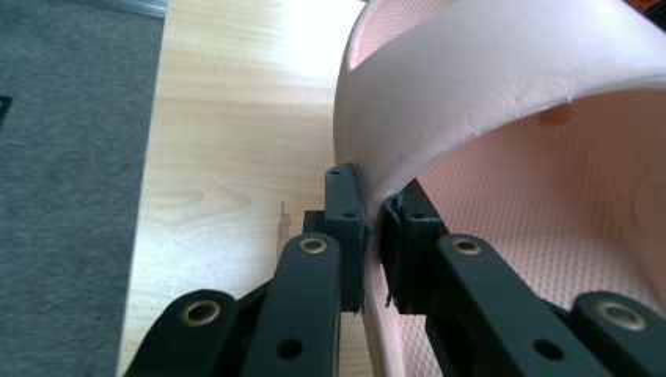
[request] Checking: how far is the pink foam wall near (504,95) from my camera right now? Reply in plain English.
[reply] The distance between the camera and the pink foam wall near (504,95) comes out to 80mm.
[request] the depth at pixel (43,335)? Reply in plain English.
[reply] The estimated depth of pixel (43,335) from the camera is 646mm.
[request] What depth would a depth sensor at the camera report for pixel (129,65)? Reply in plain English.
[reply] Measured from the camera, pixel (129,65) is 918mm away.
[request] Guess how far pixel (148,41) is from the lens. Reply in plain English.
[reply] Pixel (148,41) sits 968mm from the camera.
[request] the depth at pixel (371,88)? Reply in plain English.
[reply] The range from the camera to pixel (371,88) is 107mm.
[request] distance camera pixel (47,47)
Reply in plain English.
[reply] From where the picture was taken, pixel (47,47) is about 860mm away.
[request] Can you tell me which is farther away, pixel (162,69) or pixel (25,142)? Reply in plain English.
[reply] Between pixel (162,69) and pixel (25,142), the object deeper in the scene is pixel (25,142).
